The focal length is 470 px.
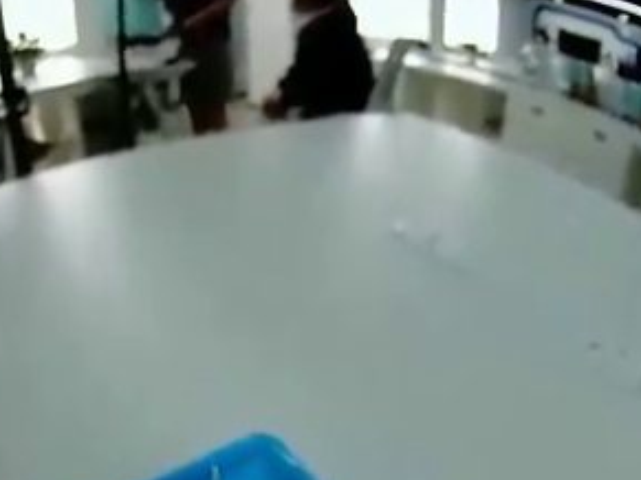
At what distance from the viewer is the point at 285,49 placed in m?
3.50

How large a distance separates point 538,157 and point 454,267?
6.871ft

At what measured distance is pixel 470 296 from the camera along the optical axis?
1.333 ft

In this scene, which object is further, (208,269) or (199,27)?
(199,27)

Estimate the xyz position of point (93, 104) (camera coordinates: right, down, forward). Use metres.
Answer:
(-1.247, -0.836, 2.400)

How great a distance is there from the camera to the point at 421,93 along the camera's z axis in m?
3.10

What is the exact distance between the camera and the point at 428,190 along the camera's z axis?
25.00 inches

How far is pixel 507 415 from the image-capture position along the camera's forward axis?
0.924 ft

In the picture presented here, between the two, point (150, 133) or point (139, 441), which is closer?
point (139, 441)

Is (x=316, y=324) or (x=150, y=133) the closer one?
(x=316, y=324)

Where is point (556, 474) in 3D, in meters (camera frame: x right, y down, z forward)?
(0.156, 0.133, 0.240)

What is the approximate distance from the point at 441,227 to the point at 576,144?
1.97 m

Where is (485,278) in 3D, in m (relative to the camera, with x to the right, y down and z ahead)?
(0.163, 0.032, 0.440)

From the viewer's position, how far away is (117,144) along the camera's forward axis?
7.704 feet

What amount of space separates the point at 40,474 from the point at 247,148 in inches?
23.99

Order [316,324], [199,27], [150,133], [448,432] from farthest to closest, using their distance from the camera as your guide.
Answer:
1. [150,133]
2. [199,27]
3. [316,324]
4. [448,432]

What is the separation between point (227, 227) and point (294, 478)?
33.6 centimetres

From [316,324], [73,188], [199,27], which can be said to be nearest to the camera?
[316,324]

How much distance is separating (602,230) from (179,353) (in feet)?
2.08

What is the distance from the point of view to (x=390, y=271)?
0.43 m

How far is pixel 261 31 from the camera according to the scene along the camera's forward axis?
3.62 meters

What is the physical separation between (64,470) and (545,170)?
924 millimetres

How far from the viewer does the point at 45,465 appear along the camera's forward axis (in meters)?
0.20
